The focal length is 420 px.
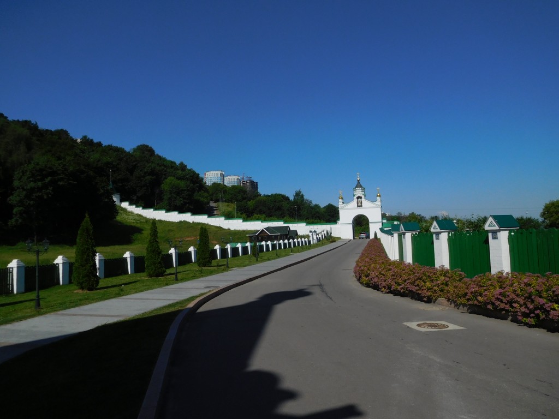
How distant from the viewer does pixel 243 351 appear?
24.0 ft

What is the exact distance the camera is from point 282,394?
17.0ft

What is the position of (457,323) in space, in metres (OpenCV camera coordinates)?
(3.85, 2.46, 9.07)

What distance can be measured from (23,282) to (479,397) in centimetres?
1936

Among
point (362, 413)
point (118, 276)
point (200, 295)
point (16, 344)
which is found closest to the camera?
point (362, 413)

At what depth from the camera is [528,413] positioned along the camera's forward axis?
4.39 metres

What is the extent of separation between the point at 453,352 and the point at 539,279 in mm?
3034

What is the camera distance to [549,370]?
5766 millimetres

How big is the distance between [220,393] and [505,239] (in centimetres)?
867

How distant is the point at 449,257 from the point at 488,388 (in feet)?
29.9

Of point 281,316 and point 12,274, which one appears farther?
point 12,274

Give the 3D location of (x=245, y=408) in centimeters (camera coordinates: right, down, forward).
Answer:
(-38, 226, 477)

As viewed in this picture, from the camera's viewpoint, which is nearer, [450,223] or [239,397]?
[239,397]

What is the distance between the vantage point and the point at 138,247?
162ft

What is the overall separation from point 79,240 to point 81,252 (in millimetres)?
508

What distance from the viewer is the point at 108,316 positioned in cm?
1072

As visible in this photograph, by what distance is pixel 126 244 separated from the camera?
196 feet

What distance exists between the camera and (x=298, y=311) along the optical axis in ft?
36.9

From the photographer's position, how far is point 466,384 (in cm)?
528

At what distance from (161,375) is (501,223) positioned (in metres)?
9.21

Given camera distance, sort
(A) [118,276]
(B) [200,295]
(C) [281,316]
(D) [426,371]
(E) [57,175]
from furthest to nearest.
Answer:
(E) [57,175], (A) [118,276], (B) [200,295], (C) [281,316], (D) [426,371]

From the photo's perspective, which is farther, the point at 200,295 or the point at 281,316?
the point at 200,295

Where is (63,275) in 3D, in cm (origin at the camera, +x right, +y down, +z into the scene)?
(-1089, 334, 2112)
